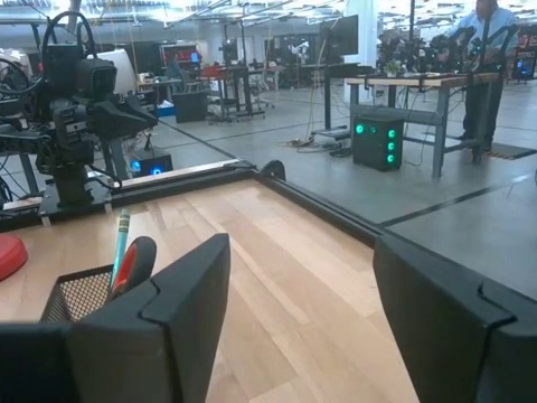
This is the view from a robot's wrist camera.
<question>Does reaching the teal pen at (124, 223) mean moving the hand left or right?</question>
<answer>Left</answer>
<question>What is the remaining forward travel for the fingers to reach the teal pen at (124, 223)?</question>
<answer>Around 0.182 m</answer>
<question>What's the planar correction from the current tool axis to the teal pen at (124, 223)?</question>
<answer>Left by 0.131 m; down by 0.068 m</answer>
